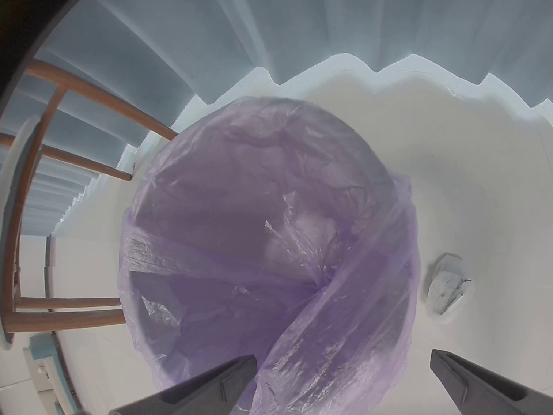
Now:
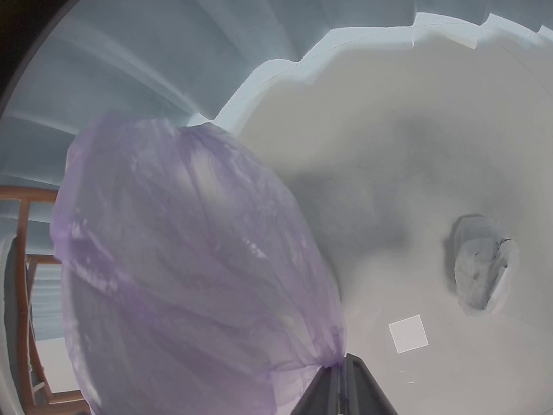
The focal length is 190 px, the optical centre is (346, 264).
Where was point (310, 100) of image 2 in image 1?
[373, 115]
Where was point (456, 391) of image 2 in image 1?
[404, 369]
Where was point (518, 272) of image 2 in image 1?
[469, 303]
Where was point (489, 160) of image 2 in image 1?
[481, 222]
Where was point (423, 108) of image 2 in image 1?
[453, 165]
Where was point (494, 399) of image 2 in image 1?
[428, 384]
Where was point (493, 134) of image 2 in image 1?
[493, 204]
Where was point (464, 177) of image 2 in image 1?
[459, 227]
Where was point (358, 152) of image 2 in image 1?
[395, 178]
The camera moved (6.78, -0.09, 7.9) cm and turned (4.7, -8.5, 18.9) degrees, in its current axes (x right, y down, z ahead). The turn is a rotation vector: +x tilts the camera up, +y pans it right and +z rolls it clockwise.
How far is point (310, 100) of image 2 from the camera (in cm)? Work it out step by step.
Match in image 1: (373, 115)
Lens distortion: too large to triangulate
Estimated depth ~ 25.7 cm
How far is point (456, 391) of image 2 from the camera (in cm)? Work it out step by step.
Match in image 1: (404, 369)
Lens distortion: too large to triangulate
Estimated depth ~ 19.6 cm
